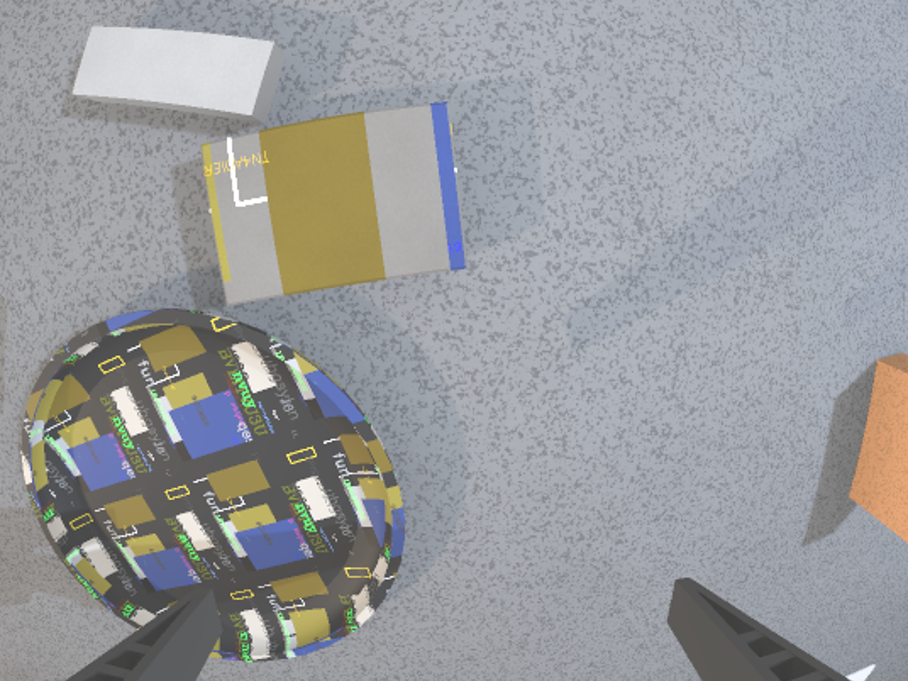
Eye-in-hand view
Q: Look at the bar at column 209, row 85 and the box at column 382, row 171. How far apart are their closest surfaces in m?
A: ~0.005 meters.
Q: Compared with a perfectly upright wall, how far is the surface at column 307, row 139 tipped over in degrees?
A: ~90 deg.
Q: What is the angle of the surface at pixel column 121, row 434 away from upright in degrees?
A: ~90 deg.
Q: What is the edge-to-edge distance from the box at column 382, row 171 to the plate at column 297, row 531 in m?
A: ~0.004 meters.
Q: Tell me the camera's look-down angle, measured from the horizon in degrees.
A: ~73 deg.
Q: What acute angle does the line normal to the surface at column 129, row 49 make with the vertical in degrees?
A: ~0 deg.
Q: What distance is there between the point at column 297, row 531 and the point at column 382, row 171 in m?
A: ~0.126 meters.
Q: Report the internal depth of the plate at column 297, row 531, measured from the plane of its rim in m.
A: ~0.013 meters.
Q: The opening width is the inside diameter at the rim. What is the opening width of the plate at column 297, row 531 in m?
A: ~0.139 meters.
